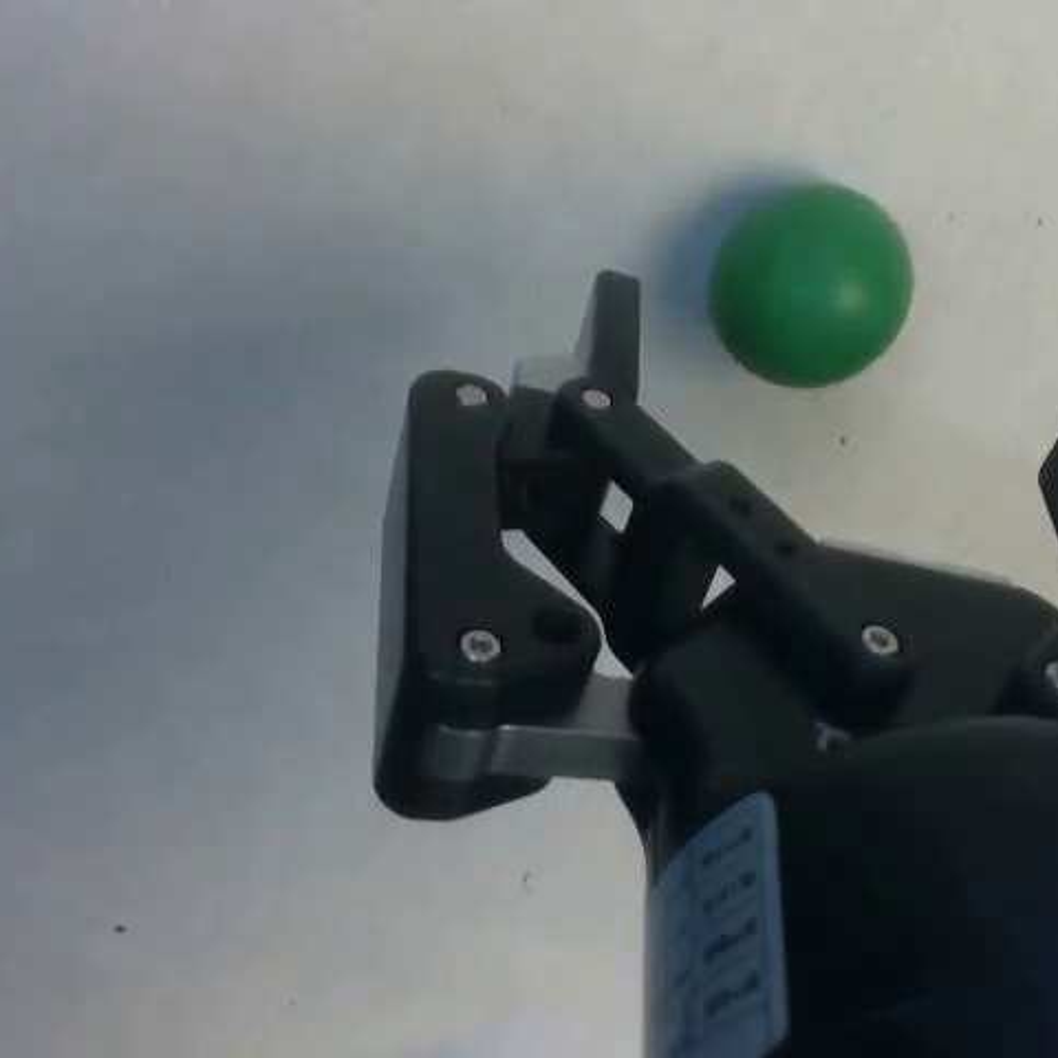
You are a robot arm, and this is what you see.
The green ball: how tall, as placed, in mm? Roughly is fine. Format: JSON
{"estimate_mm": 42}

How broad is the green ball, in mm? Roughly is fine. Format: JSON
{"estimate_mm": 43}

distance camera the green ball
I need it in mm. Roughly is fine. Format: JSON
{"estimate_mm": 275}

